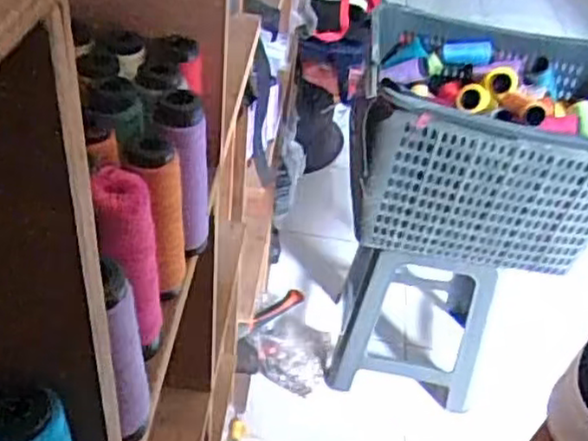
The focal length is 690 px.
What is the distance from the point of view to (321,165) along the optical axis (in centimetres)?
224.4

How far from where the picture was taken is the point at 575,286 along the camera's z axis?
1368mm

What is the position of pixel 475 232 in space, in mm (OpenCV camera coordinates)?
(336, 25, 1297)

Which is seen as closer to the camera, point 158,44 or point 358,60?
point 158,44

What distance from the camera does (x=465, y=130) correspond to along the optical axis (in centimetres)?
117.5

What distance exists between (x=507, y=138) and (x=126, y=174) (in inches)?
36.09

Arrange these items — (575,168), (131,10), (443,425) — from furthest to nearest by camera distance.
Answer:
(443,425), (575,168), (131,10)

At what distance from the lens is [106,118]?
444 millimetres

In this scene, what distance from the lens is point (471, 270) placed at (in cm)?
136.5

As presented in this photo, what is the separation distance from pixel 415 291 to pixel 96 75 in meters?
1.445

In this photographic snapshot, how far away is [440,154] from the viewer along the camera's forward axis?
120.7 centimetres

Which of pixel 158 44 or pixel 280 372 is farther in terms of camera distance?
pixel 280 372

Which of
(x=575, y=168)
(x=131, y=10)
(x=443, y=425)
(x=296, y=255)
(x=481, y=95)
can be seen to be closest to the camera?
(x=131, y=10)

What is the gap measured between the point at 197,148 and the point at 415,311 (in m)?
1.402

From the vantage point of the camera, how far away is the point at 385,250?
136.5 centimetres

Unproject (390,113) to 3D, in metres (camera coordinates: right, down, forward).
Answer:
(0.160, -0.176, 1.195)

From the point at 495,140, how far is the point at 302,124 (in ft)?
3.252

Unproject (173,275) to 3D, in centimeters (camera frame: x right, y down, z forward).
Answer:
(-8.2, 3.7, 46.8)

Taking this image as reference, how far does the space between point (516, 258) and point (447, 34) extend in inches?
18.65

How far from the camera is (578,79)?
4.817ft

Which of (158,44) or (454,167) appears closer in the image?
(158,44)

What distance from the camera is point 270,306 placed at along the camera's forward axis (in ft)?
5.538

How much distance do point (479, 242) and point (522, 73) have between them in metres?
0.360
